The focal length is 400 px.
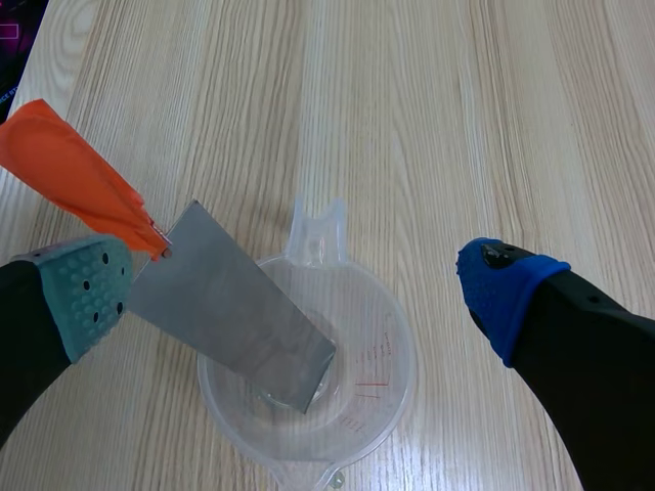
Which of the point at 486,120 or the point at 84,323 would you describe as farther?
the point at 486,120

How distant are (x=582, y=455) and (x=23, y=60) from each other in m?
0.399

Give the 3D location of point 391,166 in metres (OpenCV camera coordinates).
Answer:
(0.046, -0.061, 0.316)

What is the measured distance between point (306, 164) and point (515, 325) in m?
0.237

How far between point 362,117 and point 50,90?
234 millimetres

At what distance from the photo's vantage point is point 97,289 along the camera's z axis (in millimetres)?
100

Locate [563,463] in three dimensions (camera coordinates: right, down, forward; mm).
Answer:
(151, 146, 260)

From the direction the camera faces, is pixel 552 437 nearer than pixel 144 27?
Yes

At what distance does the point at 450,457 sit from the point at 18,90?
0.388 m

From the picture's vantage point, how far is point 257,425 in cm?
23.7

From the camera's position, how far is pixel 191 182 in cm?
28.4

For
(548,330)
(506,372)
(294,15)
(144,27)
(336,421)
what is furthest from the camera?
(294,15)

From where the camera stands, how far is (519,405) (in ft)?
0.881

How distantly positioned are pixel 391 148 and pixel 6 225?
27.2 cm

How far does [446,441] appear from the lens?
25.3 centimetres

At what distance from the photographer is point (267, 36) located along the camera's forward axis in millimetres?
339

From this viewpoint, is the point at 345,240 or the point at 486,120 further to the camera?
the point at 486,120

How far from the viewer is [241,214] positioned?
0.923ft

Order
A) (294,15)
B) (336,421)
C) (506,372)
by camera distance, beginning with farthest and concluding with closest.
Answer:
(294,15)
(506,372)
(336,421)

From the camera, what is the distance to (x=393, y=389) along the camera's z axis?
0.587 ft

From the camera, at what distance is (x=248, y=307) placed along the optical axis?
179 millimetres

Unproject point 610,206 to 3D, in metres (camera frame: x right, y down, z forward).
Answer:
(0.238, -0.032, 0.339)

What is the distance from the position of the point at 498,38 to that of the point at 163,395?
1.373ft
